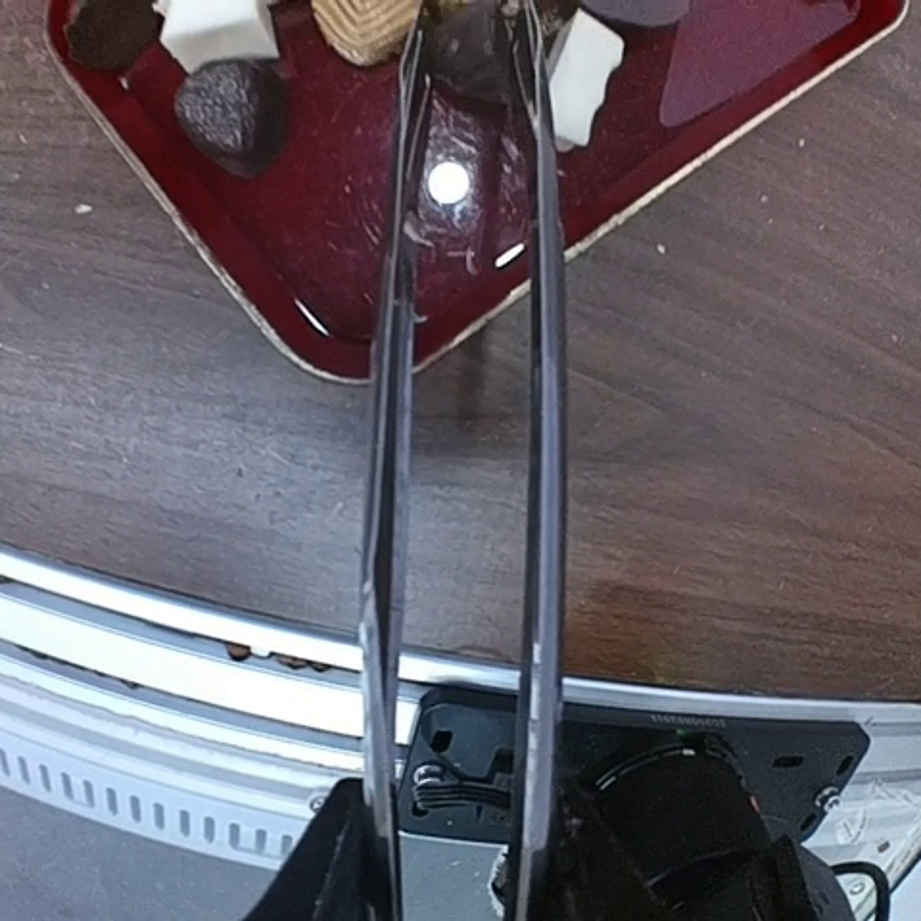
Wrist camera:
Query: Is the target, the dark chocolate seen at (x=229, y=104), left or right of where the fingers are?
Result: left
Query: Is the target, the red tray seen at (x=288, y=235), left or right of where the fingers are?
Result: left
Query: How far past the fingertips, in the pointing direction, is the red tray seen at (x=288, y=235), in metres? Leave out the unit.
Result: 0.121
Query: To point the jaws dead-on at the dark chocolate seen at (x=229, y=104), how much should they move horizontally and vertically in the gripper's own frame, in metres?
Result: 0.058 to the left, then 0.112 up
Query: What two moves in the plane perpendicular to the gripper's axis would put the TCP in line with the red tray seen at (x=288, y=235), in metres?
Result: 0.046 to the left, then 0.074 up
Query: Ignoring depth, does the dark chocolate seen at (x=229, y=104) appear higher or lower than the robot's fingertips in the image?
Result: higher
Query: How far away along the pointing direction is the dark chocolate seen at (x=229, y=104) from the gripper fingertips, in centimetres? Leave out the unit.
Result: 10.9
